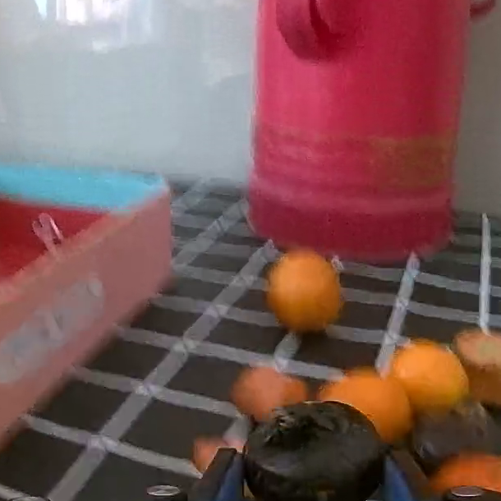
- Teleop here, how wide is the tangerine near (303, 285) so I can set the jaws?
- 1.4 in
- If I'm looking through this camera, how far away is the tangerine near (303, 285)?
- 11.3 in
